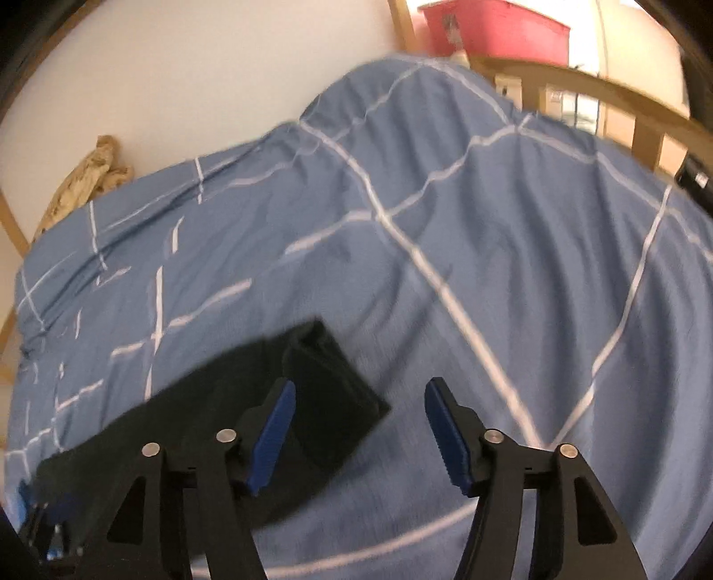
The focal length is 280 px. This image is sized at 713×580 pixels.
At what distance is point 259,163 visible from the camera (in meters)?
0.530

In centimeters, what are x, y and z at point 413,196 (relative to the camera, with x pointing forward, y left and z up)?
(33.0, -7.0, 14.3)

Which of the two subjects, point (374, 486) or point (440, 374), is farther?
point (440, 374)

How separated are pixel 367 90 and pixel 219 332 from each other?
62.8 centimetres

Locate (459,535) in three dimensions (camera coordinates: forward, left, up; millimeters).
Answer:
(112, -58, -132)

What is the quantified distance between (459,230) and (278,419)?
252 mm

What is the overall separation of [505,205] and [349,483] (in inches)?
12.18

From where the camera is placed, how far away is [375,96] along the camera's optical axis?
1.615 feet

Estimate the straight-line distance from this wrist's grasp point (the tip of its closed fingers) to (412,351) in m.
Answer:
0.080

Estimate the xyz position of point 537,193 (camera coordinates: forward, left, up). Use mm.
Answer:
(261, -215, 138)

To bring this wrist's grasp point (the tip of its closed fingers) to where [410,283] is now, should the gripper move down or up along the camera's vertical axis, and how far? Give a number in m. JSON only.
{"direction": "up", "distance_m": 0.058}

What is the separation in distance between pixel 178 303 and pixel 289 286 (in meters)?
0.174

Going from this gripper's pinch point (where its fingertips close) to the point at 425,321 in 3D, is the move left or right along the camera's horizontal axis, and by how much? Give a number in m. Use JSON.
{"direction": "right", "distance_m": 0.050}

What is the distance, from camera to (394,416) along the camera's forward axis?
0.174 m

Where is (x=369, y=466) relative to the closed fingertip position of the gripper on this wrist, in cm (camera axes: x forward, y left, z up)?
(2.8, -0.6, -6.6)

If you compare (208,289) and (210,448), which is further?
(208,289)

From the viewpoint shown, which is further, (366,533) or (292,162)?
(292,162)

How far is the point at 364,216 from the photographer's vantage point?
12.34 inches

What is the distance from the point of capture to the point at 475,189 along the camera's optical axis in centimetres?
29.0

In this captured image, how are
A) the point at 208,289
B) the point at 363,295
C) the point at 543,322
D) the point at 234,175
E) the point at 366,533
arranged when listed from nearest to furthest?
the point at 366,533 → the point at 543,322 → the point at 363,295 → the point at 208,289 → the point at 234,175

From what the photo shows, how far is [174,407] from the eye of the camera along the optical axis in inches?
8.61

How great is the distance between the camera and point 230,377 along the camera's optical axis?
227mm

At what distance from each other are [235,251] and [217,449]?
325 mm

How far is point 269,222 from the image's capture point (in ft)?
1.174

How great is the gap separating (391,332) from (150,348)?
302mm

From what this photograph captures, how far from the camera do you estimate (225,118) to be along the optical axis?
0.677 metres

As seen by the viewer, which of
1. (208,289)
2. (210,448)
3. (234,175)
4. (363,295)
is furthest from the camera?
(234,175)
